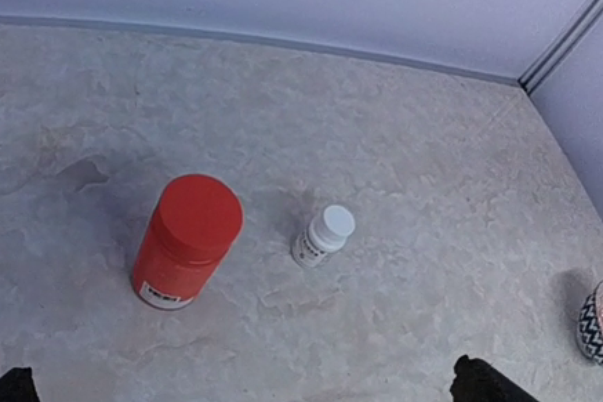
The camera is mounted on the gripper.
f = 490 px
Q: If the image were flipped so that left becomes right, which side of the red bottle at [188, 259] would the small bottle at [323, 234] be on, right or left?
(A) right
(B) left
A: B
Q: For a person facing the camera, which one is on their right, the small bottle at [323, 234] or the red bottle at [188, 259]?
(A) the small bottle
(B) the red bottle
A: B
